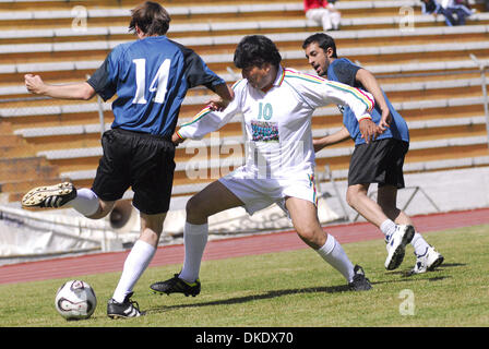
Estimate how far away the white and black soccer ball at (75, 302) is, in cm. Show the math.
Opposite edges: (54, 300), (97, 300)
Real span ≈ 27.6 cm
Span in the image = 97 - 54 = 43 px
Focal length ≈ 1670 px
Distance from the camera = focal length × real span / span in the image = 1670 × 27.6 / 43 = 1071.9 cm
